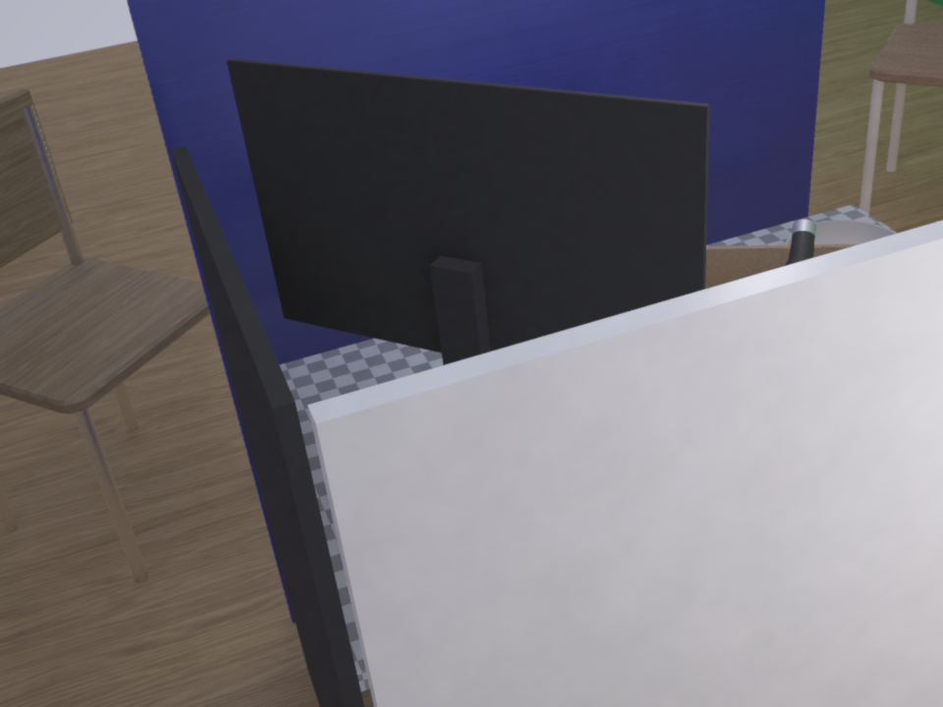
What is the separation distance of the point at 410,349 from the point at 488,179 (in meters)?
0.493

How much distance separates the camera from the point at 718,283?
161.6cm

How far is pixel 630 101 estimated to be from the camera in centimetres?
109.1

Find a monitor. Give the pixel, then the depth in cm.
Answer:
(470, 203), 125.3 cm

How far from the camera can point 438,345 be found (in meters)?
1.396

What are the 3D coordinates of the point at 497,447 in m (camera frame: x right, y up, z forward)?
(0.016, -0.058, 0.686)

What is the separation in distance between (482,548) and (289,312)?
83.2cm

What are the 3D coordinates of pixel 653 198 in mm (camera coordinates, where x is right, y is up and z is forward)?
(186, 158, 1137)

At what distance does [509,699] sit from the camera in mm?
811

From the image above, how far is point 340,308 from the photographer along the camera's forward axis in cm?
144.5

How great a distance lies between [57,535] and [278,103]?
56.88 inches

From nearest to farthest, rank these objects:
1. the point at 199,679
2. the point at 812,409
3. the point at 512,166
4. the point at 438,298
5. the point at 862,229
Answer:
the point at 812,409 → the point at 512,166 → the point at 438,298 → the point at 862,229 → the point at 199,679

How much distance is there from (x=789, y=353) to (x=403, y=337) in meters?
0.745

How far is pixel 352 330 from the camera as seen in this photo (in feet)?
4.779

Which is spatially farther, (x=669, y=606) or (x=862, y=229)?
(x=862, y=229)

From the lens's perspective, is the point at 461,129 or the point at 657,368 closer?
the point at 657,368

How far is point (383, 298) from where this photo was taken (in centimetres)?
139.7

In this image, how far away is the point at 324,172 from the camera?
1331 millimetres
